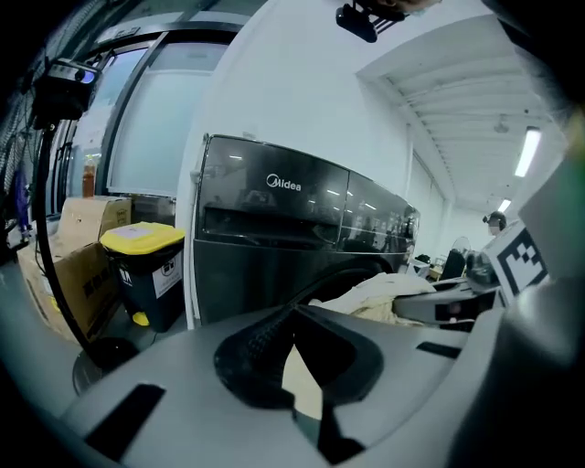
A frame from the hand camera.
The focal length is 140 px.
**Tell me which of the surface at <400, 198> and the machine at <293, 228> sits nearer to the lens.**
the machine at <293, 228>

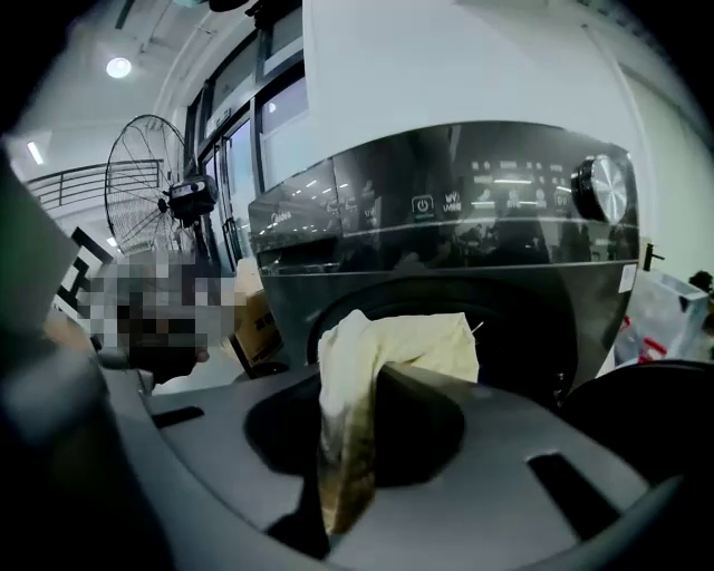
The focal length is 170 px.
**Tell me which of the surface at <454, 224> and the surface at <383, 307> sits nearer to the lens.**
the surface at <454, 224>

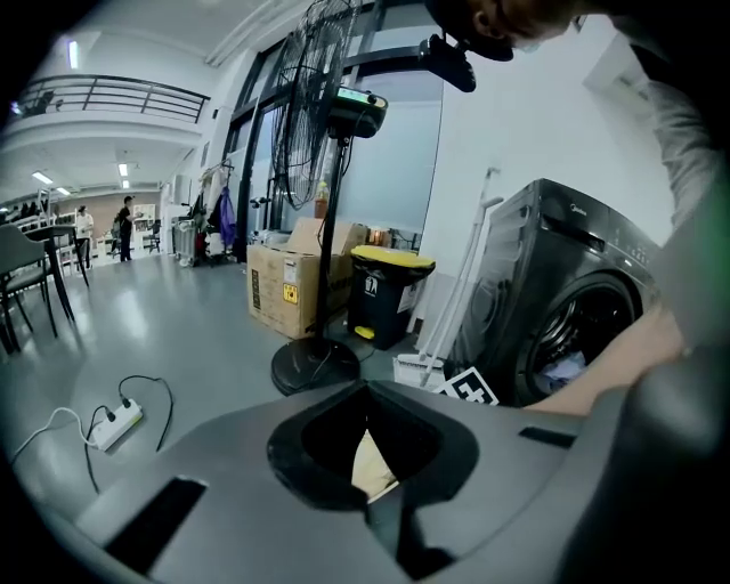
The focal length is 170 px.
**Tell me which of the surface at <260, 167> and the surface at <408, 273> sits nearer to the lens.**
the surface at <408, 273>

